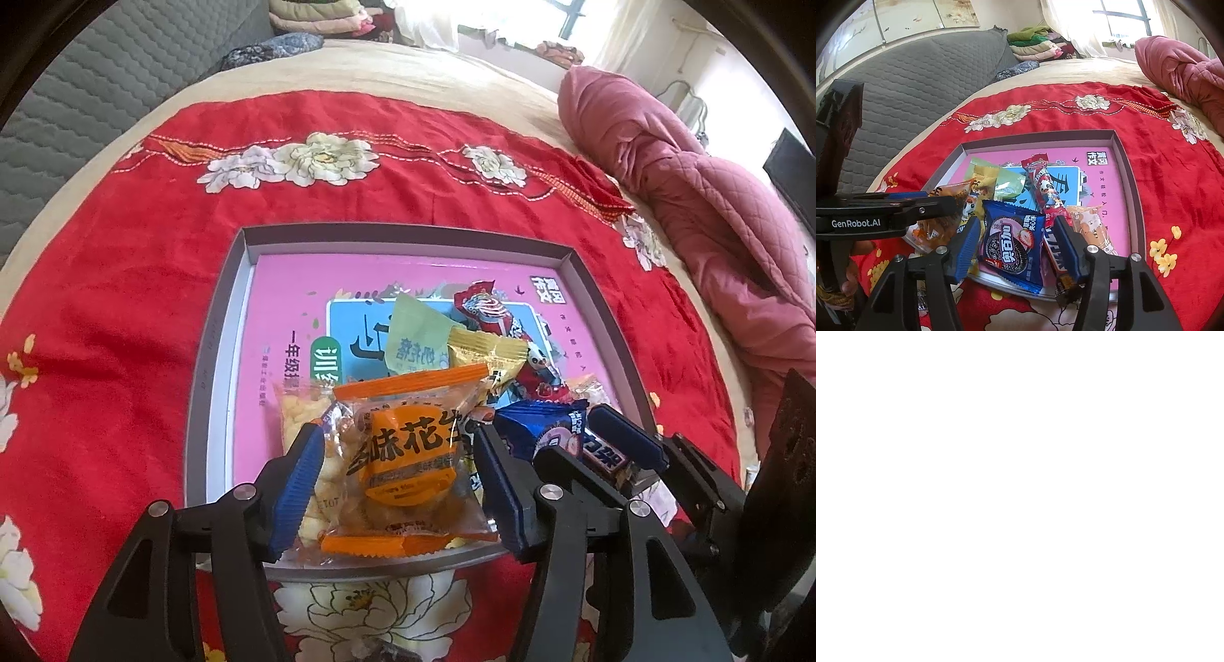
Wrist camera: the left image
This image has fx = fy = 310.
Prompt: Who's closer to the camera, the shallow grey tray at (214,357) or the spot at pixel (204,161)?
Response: The shallow grey tray at (214,357).

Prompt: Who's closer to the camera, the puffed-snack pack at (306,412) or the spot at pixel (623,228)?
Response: The puffed-snack pack at (306,412).

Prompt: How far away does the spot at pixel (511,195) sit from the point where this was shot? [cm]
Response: 33.3 cm.

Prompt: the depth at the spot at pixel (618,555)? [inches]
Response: 2.1 in.

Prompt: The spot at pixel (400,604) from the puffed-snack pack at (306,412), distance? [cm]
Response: 11.8 cm.

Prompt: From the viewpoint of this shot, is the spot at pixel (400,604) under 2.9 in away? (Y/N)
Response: N.

